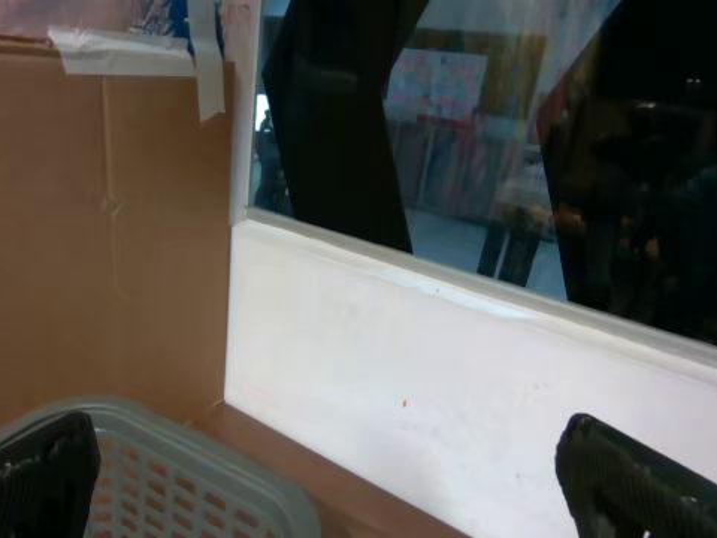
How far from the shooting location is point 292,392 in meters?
0.82

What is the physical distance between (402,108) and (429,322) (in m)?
0.29

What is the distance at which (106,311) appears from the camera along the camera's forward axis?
0.61 metres

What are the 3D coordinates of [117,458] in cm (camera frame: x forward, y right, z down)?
(46.3, -24.0, 18.8)

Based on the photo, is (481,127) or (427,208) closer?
(481,127)

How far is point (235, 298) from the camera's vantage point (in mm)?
833

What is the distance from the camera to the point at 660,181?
528 mm

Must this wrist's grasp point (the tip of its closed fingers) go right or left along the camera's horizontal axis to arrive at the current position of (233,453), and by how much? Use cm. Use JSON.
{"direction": "left", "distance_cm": 10.6}

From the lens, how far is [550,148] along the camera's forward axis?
0.57 meters

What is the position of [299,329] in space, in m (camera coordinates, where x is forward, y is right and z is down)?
(0.783, -0.097, 0.098)

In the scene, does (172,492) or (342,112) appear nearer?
(172,492)

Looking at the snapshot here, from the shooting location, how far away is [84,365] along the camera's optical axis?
23.79 inches

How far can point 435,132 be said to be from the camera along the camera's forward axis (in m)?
0.62

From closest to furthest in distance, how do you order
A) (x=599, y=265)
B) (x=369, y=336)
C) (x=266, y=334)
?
1. (x=599, y=265)
2. (x=369, y=336)
3. (x=266, y=334)

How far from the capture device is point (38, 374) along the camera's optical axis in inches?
21.63

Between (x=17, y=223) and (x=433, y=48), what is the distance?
0.51 meters

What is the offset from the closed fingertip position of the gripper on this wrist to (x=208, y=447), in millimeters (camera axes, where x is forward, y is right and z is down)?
(336, -129, 128)

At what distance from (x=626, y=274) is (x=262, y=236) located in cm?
50.3

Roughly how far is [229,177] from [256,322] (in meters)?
0.25

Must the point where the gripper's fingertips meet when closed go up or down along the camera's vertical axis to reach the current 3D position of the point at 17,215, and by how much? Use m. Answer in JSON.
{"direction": "up", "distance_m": 0.089}

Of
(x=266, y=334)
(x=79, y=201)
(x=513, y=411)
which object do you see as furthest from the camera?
(x=266, y=334)

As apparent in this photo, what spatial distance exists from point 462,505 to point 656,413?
30.2 centimetres

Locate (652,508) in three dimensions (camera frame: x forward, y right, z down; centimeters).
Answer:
(7.2, 4.2, 3.4)

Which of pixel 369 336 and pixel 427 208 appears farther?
pixel 369 336

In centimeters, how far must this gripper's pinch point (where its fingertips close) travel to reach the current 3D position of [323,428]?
75.7

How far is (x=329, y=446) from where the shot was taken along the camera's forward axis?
32.18 inches

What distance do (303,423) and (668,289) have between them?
1.870 feet
